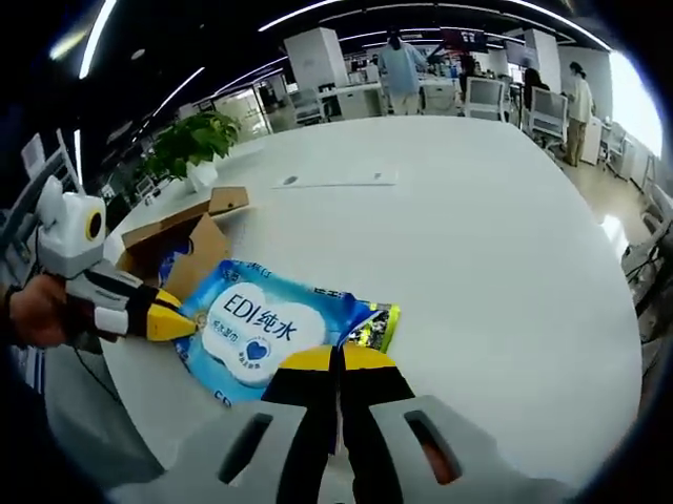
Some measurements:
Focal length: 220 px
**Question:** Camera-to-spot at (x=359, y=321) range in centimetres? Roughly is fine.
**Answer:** 13 centimeters

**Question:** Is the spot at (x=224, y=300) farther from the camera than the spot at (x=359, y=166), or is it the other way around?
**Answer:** The spot at (x=359, y=166)

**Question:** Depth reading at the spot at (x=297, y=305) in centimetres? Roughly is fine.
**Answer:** 15 centimeters

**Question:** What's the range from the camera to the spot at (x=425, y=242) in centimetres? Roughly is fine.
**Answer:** 27 centimeters

